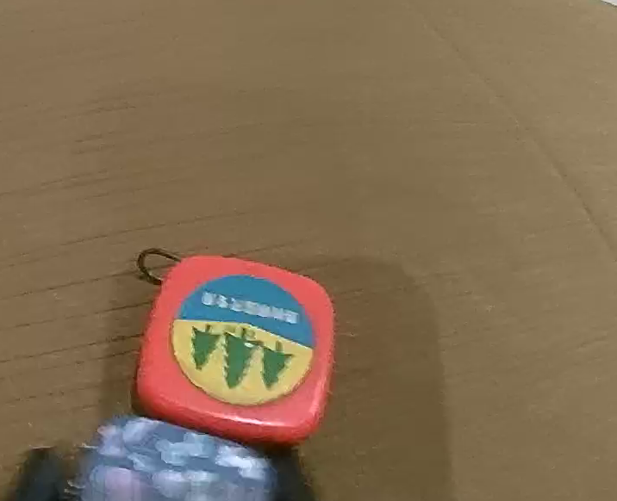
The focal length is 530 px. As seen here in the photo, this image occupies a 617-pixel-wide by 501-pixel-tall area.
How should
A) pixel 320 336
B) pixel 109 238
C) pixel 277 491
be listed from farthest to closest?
1. pixel 109 238
2. pixel 320 336
3. pixel 277 491

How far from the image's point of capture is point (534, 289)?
7.26 inches

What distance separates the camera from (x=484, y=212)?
200mm

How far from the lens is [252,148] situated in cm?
18.9

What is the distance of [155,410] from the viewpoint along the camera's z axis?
107mm

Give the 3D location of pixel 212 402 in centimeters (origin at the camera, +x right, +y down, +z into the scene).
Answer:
(-2.0, 3.3, 11.0)

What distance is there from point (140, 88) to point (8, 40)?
77mm

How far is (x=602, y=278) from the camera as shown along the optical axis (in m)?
0.20

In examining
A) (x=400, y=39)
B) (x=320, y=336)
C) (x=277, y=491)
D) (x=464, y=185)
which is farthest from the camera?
(x=400, y=39)

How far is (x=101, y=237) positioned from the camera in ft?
0.50

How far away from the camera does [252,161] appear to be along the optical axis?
7.28 inches

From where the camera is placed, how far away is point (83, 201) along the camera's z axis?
0.16 m

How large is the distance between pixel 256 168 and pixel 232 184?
12 mm

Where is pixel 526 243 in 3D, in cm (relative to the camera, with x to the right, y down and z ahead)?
(8.6, -0.5, 19.7)

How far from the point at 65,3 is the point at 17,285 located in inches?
6.56

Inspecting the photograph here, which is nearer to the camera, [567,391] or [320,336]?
[320,336]

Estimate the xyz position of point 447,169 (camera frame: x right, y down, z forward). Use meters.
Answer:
(0.057, -0.033, 0.208)

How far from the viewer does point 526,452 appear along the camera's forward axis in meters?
0.15

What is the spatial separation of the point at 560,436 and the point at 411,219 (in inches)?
3.51

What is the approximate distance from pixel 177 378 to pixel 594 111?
0.29 metres

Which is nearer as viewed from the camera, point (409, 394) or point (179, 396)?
point (179, 396)

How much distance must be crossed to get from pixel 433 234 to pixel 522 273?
0.124ft
